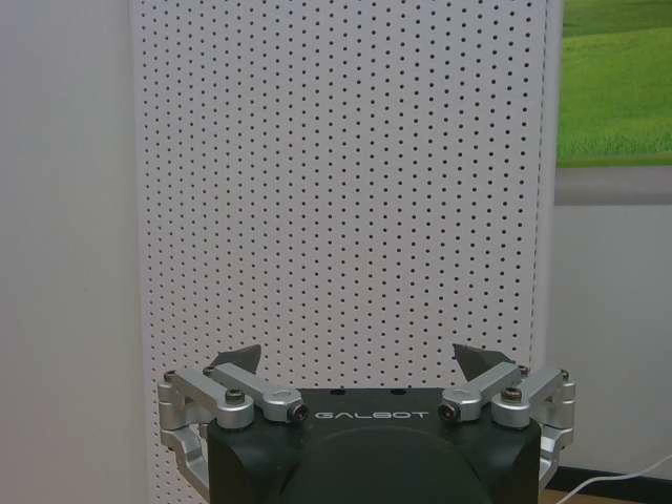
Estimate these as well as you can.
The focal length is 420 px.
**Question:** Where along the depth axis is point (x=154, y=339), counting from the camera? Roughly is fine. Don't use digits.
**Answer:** twenty-three inches

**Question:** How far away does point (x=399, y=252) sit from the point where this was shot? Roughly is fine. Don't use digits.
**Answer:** twenty inches

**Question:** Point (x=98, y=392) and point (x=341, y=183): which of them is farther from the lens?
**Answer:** point (x=98, y=392)

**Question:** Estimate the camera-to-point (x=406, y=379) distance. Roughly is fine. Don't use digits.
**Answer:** twenty inches

